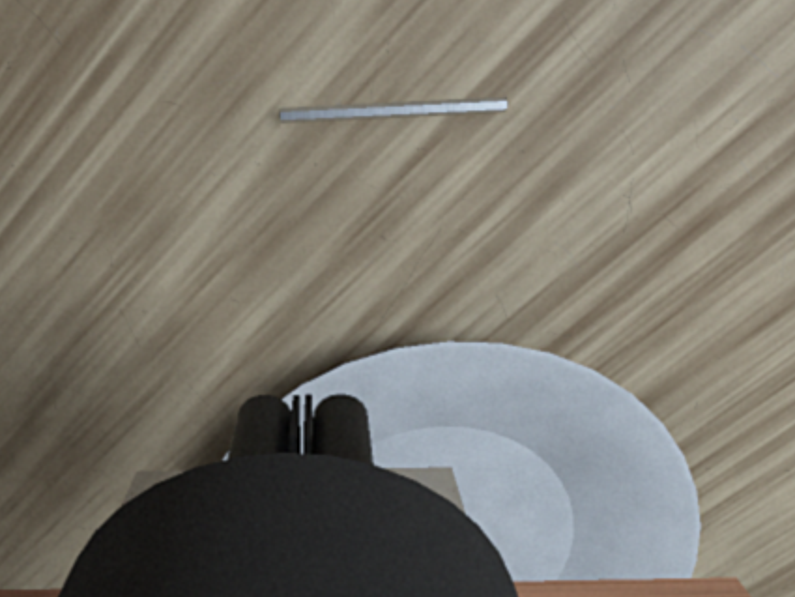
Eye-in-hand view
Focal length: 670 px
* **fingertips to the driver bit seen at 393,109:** 1 inch right / 2 inches up / 4 inches forward
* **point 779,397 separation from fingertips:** 8 inches
